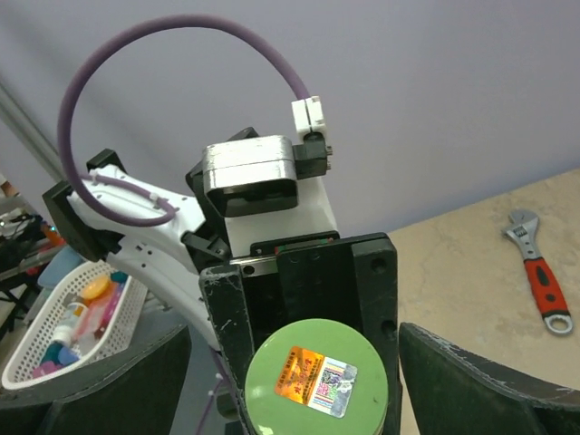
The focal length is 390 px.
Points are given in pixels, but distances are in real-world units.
distance from the spot at pixel (200, 139) to the spot at pixel (111, 303) = 475 mm.
the spot at pixel (33, 236) distance to camera = 1431 mm.
camera range to the spot at pixel (542, 202) = 702 mm.
front-most of the spot at pixel (275, 307), the spot at pixel (200, 139) = The spot at pixel (275, 307).
more distant: the spot at pixel (111, 303) or the spot at pixel (324, 389) = The spot at pixel (111, 303).
